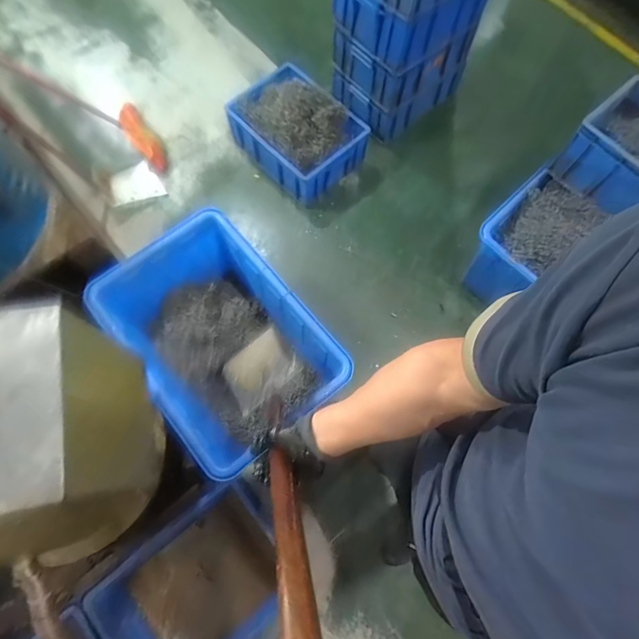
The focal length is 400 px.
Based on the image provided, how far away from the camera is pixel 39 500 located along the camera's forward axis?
55.6 cm

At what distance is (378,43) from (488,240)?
77.0cm

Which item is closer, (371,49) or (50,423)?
(50,423)

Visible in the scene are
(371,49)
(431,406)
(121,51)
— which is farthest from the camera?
(121,51)

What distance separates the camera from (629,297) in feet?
0.637

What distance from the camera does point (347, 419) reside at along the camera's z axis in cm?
52.0

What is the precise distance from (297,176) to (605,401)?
1421mm

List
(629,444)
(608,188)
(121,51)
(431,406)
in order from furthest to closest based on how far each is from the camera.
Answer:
(121,51), (608,188), (431,406), (629,444)

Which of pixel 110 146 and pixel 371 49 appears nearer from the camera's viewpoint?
pixel 371 49

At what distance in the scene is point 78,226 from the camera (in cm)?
112.5

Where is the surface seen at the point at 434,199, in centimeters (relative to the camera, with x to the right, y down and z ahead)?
(47.9, -49.9, 165.5)

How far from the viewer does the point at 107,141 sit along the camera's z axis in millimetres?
1604

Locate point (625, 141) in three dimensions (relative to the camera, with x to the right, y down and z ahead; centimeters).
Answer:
(82.7, -48.0, 107.1)

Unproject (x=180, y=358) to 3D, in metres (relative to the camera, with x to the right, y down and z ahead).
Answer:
(-0.441, 0.122, 1.269)

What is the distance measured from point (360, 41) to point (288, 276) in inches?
32.05

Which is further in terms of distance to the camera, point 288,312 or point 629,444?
point 288,312

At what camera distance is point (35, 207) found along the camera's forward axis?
1.086 meters

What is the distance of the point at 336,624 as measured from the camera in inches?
44.34

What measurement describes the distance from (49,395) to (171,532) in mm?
779

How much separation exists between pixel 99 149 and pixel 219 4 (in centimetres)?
92.1

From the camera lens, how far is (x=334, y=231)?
62.35 inches

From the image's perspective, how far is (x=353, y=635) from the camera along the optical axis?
111.8 centimetres

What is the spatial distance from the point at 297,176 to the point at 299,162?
1.95 inches
